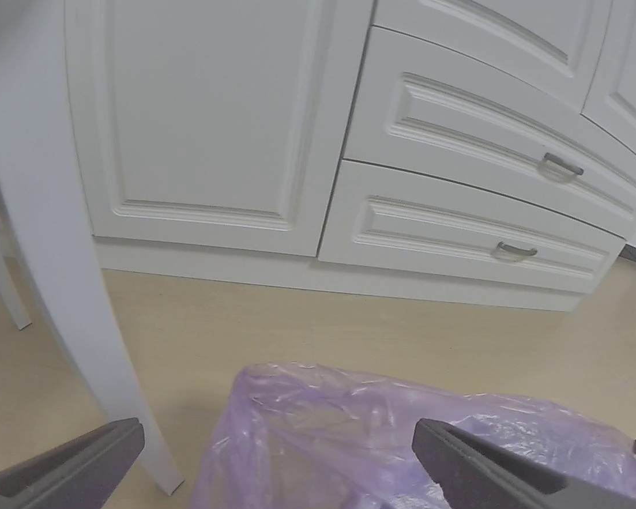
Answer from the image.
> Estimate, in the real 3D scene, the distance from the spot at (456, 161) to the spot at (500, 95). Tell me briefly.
I'd say 121 mm.
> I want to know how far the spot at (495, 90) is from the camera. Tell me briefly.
Somewhere near 382 mm.
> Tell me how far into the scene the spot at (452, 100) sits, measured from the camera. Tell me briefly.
Roughly 390 mm from the viewpoint.
